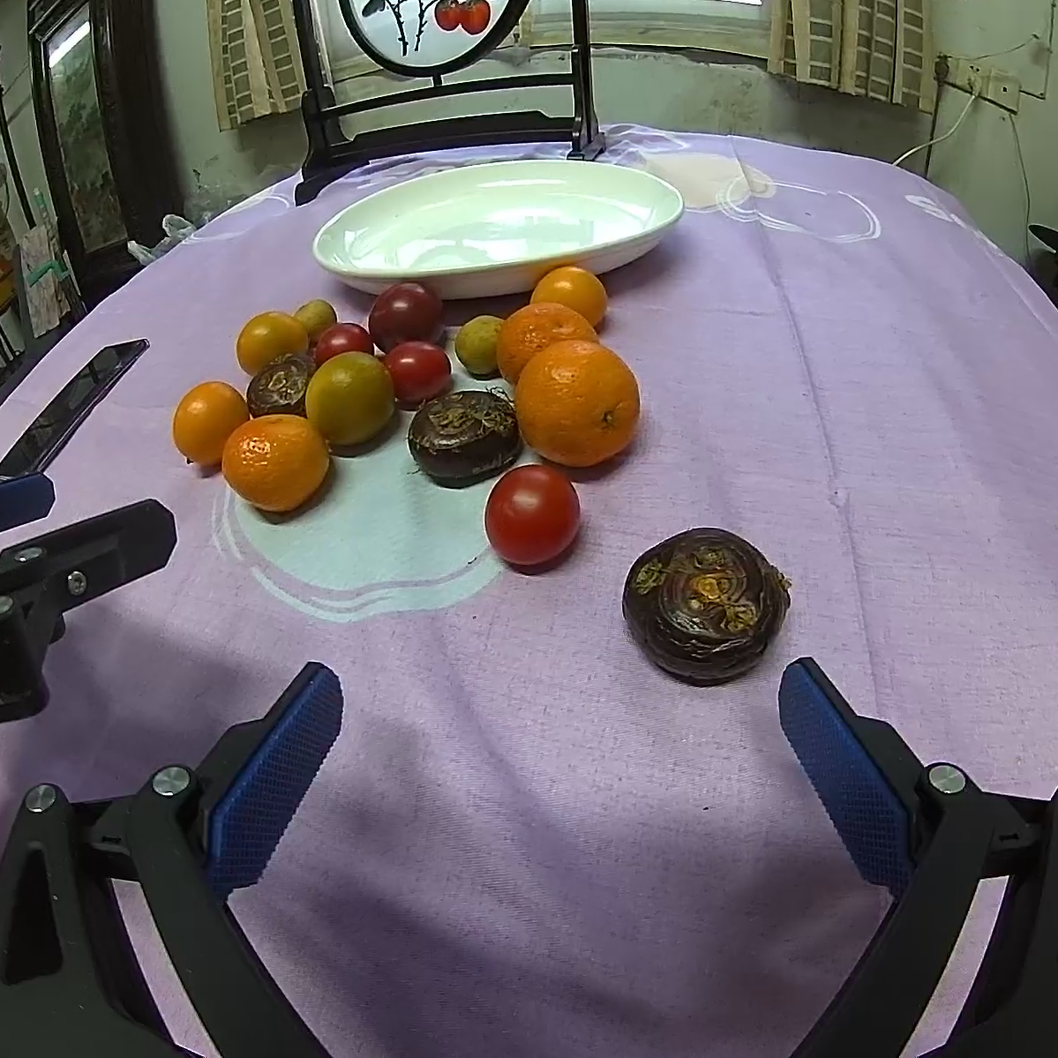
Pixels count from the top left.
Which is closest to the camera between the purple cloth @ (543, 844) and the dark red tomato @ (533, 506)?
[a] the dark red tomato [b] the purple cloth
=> [b] the purple cloth
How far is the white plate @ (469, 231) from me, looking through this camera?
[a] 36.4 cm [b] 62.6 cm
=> [a] 36.4 cm
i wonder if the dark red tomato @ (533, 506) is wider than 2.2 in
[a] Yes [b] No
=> [b] No
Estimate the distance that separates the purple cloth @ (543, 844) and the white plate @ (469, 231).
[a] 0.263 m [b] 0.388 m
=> [b] 0.388 m
